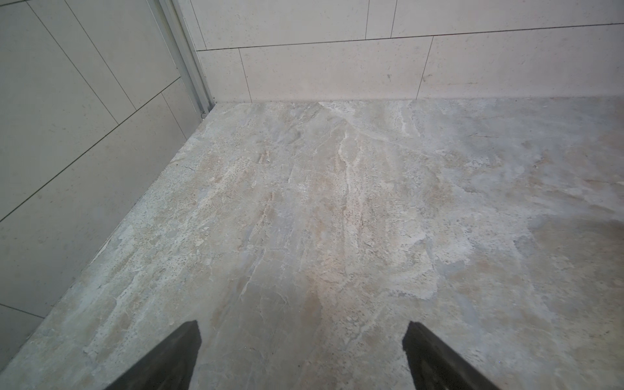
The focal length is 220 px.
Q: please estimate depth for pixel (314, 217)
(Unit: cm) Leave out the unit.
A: 21.3
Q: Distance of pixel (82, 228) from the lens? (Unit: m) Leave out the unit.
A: 0.234
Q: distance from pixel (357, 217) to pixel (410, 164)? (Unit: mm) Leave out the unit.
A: 95
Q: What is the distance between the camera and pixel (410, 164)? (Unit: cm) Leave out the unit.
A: 24.6
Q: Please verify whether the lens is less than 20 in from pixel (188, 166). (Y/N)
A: Y.
